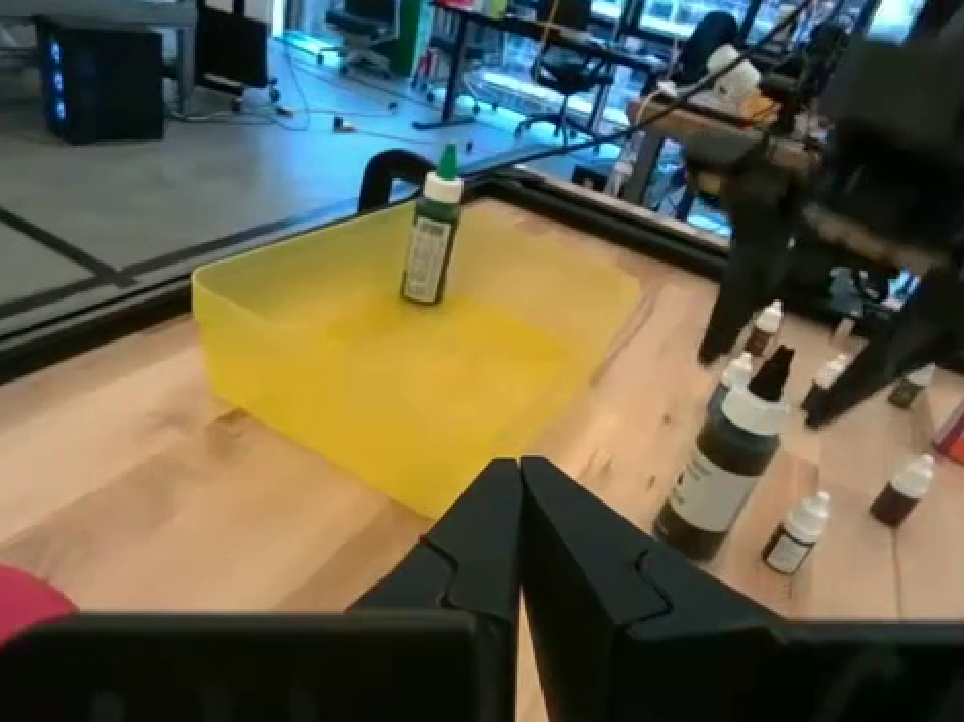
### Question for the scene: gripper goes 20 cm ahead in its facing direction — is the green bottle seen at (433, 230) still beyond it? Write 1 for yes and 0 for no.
1

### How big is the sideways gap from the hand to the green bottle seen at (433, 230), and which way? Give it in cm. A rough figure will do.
3 cm left.

